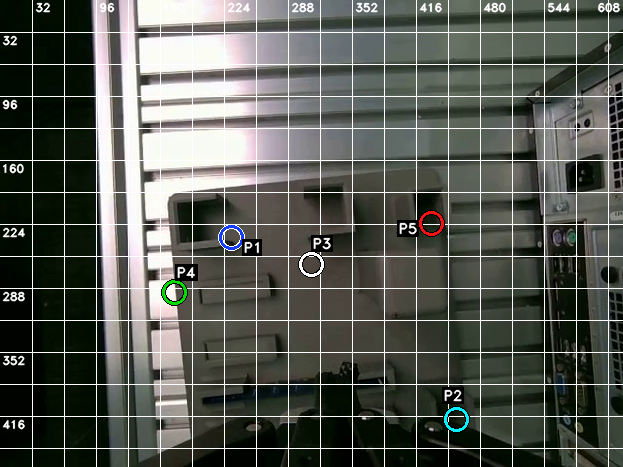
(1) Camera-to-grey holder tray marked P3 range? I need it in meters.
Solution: 0.303 metres
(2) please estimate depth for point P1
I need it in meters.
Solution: 0.303 metres
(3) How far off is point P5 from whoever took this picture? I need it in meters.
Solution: 0.294 metres
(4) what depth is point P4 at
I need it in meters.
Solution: 0.306 metres
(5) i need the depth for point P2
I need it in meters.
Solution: 0.279 metres
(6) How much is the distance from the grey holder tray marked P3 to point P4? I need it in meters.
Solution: 0.112 metres
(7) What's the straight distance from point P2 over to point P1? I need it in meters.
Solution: 0.216 metres
